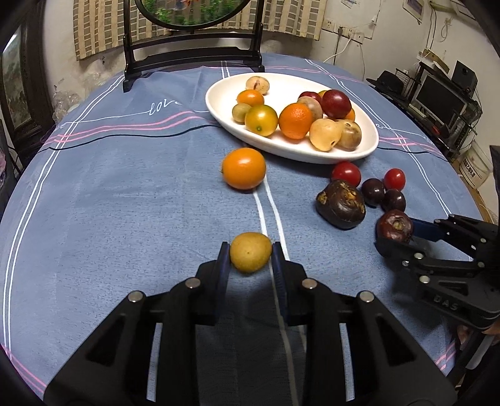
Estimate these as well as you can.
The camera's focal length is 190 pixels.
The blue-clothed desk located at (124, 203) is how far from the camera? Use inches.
Depth: 6.0 inches.
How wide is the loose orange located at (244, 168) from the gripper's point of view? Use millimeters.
roughly 38 millimeters
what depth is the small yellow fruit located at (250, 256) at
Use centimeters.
About 10.8 centimeters from the camera.
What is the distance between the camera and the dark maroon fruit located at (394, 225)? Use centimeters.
The camera is 14.4 centimeters from the dark maroon fruit located at (394, 225).
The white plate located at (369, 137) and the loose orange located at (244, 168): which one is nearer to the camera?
The loose orange is the nearer one.
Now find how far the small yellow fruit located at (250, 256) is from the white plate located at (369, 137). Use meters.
0.238 meters
